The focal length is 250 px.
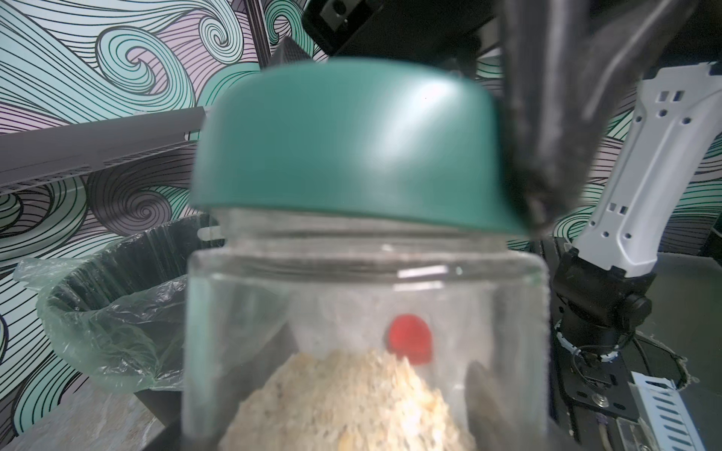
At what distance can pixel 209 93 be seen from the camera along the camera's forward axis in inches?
25.08

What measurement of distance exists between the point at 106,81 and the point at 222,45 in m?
0.285

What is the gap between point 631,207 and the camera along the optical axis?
0.269m

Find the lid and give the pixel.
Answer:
[351,144]

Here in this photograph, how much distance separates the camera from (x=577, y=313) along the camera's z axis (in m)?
0.357

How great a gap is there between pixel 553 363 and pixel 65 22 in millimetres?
927

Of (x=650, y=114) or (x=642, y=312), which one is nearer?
(x=650, y=114)

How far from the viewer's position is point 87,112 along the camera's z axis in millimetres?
457

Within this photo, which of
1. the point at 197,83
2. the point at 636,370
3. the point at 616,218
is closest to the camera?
the point at 616,218

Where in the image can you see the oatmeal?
[344, 401]

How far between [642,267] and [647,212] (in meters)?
0.061

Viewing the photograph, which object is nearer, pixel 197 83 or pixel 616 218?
pixel 616 218

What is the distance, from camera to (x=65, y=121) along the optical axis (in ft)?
1.428

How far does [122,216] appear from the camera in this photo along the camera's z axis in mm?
522

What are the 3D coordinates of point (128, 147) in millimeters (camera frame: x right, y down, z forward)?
(-353, -120, 392)

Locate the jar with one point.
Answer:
(363, 297)

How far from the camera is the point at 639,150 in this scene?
256 millimetres

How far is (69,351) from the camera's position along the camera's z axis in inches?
8.80

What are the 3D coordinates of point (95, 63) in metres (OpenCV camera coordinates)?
(-0.472, -0.284, 0.458)

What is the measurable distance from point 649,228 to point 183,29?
2.868ft
